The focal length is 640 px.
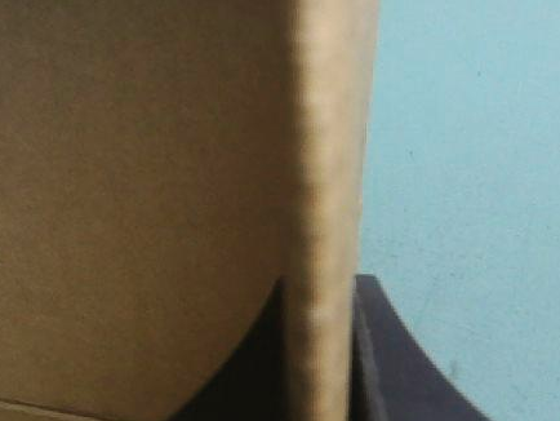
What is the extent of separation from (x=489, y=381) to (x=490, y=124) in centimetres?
17.8

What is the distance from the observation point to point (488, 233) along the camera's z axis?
430 millimetres

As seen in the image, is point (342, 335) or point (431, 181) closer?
point (342, 335)

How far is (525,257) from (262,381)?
38.1 cm

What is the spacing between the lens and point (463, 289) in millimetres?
417

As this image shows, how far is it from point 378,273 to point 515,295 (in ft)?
0.302

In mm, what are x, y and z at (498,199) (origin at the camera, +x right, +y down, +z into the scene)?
(152, -7, 438)

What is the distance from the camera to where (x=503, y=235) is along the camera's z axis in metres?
0.430

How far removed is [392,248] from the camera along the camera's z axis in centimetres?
42.2

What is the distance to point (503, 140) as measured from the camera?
17.76 inches

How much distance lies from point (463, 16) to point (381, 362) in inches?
17.59

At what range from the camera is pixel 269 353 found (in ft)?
0.300

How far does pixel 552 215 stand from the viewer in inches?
17.20

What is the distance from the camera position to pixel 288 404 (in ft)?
0.263

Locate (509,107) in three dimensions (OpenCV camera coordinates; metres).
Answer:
(0.169, -0.076, 0.459)

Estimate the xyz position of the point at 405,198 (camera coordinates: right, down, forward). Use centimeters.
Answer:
(8.6, -0.8, 43.3)

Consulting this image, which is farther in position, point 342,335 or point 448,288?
point 448,288

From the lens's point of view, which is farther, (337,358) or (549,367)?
(549,367)

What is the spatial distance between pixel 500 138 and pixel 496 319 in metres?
0.129

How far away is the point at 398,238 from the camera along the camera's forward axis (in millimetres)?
424

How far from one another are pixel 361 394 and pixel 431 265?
349 mm
